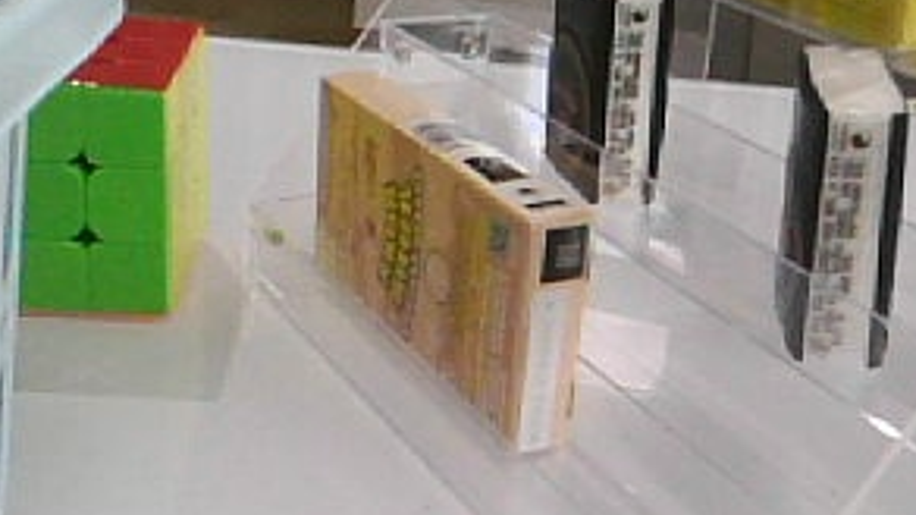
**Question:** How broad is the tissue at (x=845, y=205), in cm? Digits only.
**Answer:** 3.4

